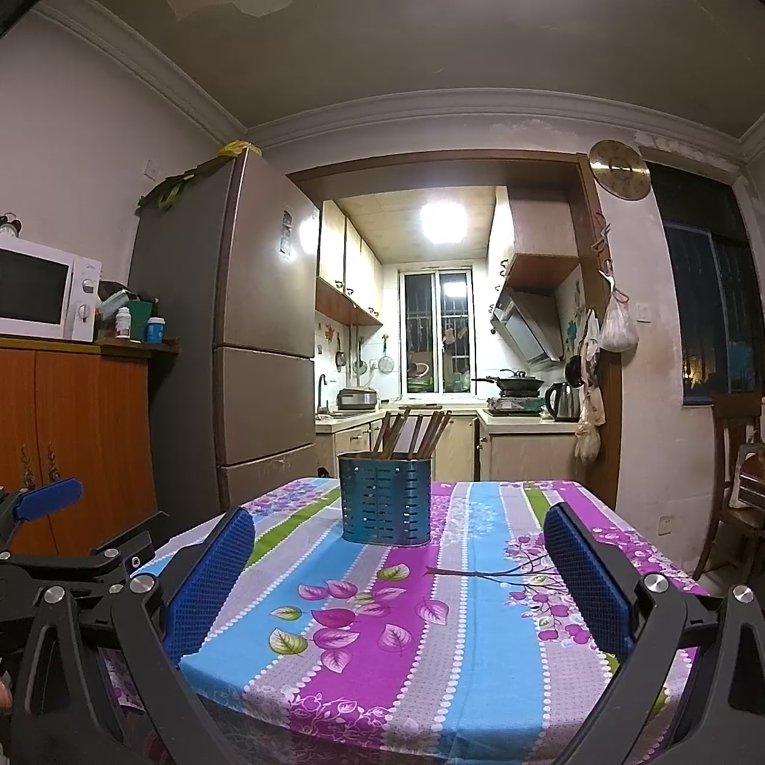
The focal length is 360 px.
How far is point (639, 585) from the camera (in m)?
0.065
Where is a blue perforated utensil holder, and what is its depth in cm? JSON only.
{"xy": [386, 495], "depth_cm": 54.4}
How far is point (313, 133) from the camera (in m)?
1.583
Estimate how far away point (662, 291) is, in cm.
130.0
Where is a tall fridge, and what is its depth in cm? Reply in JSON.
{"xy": [226, 259], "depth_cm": 95.1}
